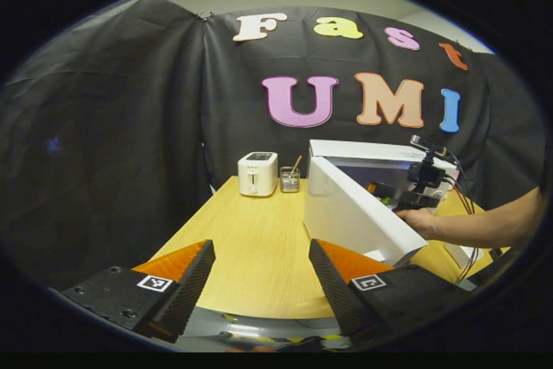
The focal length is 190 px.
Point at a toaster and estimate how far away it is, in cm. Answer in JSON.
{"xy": [257, 173], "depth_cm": 67.5}
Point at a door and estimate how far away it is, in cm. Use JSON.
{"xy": [353, 216], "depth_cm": 25.2}
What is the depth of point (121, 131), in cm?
49.8
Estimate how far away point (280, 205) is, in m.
0.658
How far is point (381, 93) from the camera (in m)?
0.657
